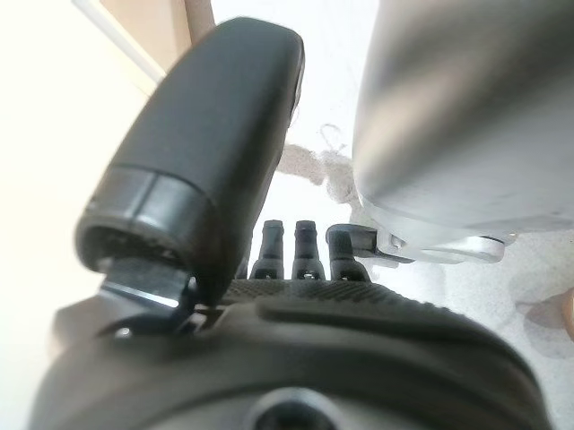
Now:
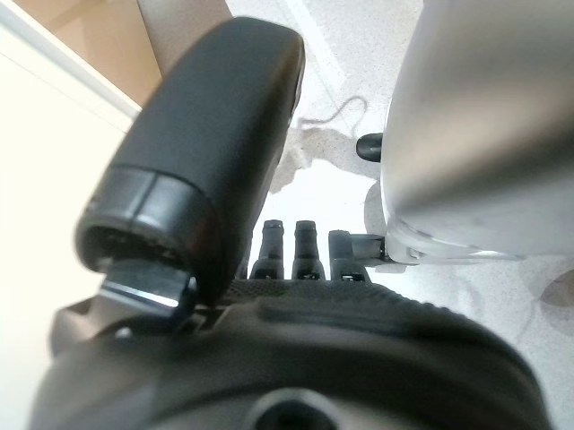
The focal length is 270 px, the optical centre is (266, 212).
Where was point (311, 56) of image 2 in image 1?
[343, 43]
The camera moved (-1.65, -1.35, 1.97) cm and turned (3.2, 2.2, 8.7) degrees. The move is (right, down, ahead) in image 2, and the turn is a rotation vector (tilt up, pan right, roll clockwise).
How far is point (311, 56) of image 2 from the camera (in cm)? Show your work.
In image 1: (343, 43)
Lens distortion: small
Corrected for the turn = (343, 43) rotated by (-3.2, -2.2, -8.7) degrees = (305, 56)
Shift in x = 305 - 311 = -6 px, too small to triangulate
Estimated depth: about 86.1 cm
